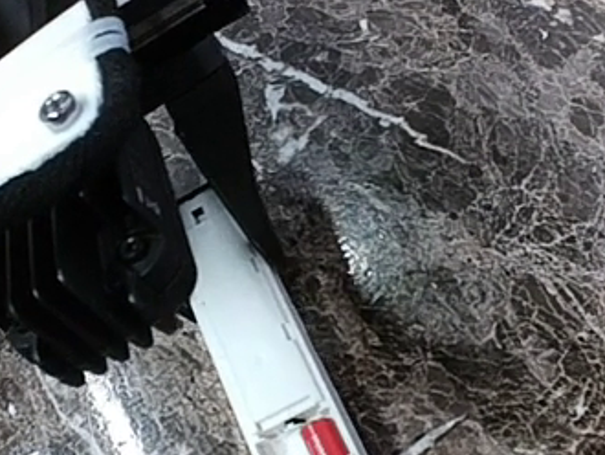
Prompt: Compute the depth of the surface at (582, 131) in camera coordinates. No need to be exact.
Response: It's roughly 0.23 metres from the lens.

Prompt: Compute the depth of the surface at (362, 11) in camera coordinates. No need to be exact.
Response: It's roughly 0.28 metres from the lens.

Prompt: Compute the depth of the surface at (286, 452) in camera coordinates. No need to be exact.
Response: It's roughly 0.18 metres from the lens.

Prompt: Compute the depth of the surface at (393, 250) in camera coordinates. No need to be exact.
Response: It's roughly 0.22 metres from the lens.

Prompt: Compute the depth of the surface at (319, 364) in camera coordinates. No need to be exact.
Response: It's roughly 0.19 metres from the lens.

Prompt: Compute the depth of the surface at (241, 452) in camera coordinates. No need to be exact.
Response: It's roughly 0.20 metres from the lens.

